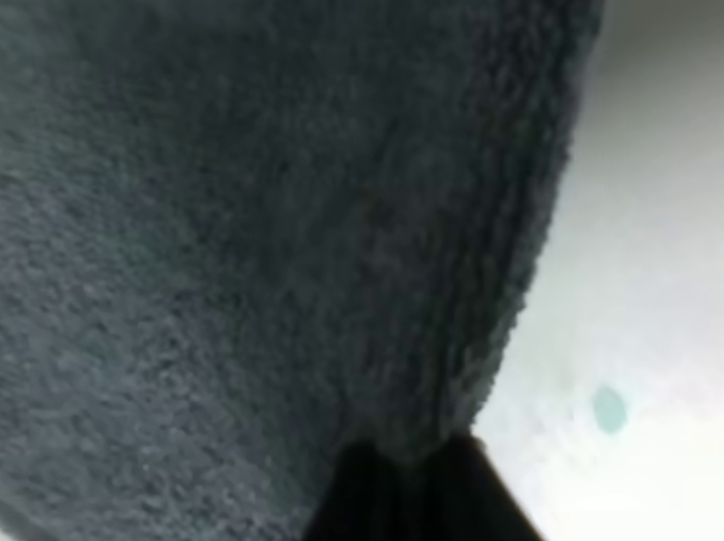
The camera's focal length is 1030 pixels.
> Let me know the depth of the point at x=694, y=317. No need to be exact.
It's 19 centimetres away.
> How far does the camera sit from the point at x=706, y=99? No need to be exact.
Somewhere near 18 centimetres.
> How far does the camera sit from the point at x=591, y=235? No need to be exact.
It's about 19 centimetres away.
